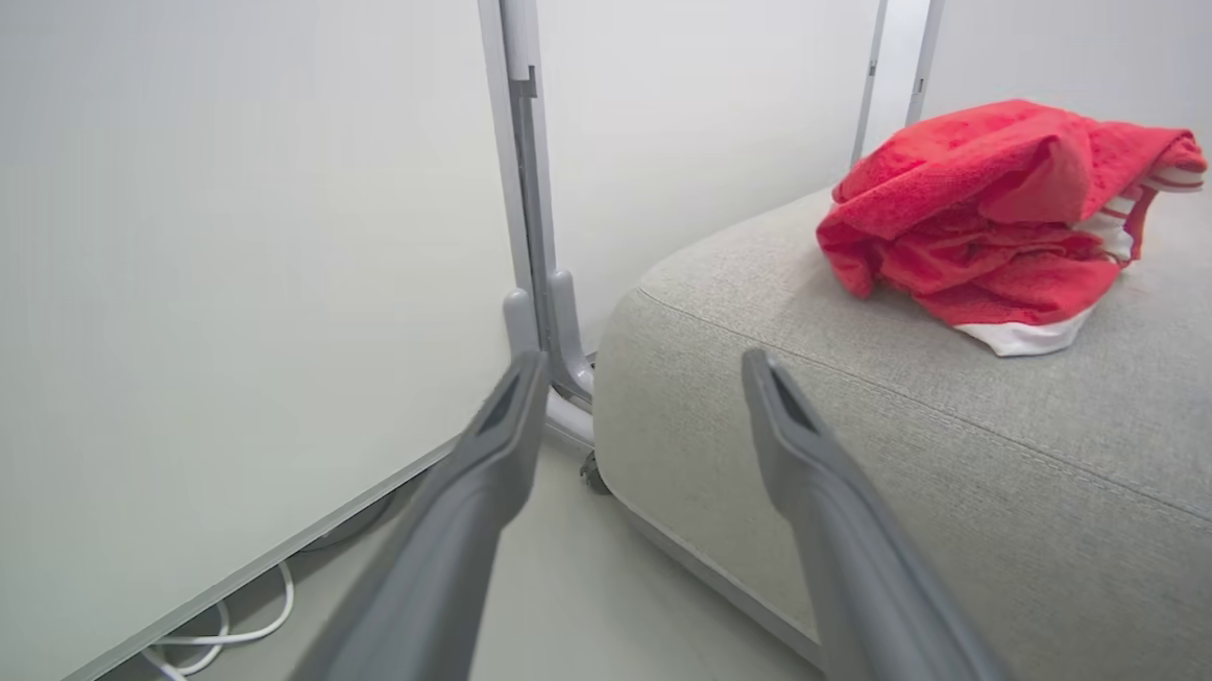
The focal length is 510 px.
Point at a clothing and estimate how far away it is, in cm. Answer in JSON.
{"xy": [985, 209], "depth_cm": 28.9}
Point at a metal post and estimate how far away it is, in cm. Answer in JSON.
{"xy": [528, 172], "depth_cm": 63.6}
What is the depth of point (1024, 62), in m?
1.11
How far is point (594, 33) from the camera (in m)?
0.65
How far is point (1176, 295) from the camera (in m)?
0.35
